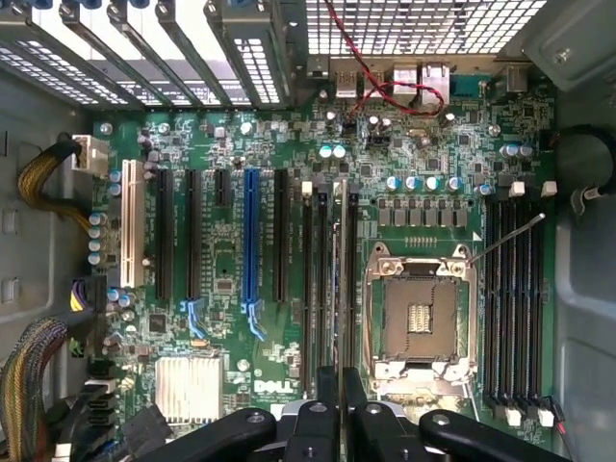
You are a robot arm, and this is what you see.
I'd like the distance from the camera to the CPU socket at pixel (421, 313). 10.2 inches
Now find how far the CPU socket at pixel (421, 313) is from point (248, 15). 8.1 inches
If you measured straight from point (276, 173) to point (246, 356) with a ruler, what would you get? 5.1 inches
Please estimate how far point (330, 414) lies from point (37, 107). 9.7 inches
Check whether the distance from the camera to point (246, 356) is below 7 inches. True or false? False
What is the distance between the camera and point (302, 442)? 3.3 inches
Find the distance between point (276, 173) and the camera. 10.1 inches
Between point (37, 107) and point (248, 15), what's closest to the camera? Point (248, 15)
